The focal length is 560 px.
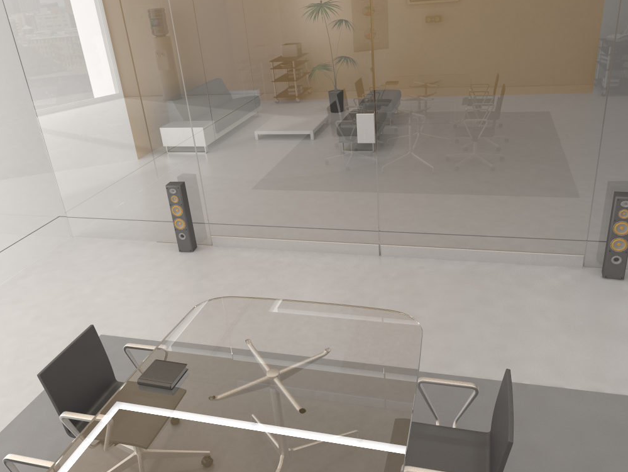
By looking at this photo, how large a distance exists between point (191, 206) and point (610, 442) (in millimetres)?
4023

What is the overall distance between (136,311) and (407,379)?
2.83 metres

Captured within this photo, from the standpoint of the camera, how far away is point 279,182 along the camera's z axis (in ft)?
16.8

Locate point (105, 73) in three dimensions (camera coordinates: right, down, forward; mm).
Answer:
(-1927, -1494, 5142)

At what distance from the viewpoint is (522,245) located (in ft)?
15.5

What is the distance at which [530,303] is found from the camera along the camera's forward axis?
168 inches

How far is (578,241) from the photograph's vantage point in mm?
4584

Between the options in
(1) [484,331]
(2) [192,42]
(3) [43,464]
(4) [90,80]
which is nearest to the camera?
(3) [43,464]

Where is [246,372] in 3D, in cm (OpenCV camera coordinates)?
(-32, 65, 266)

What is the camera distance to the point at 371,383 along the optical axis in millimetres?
2518

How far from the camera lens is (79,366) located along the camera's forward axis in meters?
2.89

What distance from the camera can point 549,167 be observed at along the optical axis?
439 cm

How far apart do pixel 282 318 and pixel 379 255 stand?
7.41 ft

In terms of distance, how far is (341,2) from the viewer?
4.29 meters

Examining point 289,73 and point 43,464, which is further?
point 289,73

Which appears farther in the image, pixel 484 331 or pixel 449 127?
pixel 449 127

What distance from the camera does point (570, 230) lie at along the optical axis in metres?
4.56

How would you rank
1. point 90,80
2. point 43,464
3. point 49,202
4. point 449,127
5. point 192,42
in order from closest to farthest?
point 43,464
point 449,127
point 192,42
point 90,80
point 49,202

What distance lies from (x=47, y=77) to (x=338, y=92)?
287 cm

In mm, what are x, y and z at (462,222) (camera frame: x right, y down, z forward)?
(1275, -116, 4793)

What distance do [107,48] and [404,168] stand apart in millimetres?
2875

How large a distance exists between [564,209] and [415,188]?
1.20m

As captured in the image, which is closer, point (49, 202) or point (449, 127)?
point (449, 127)
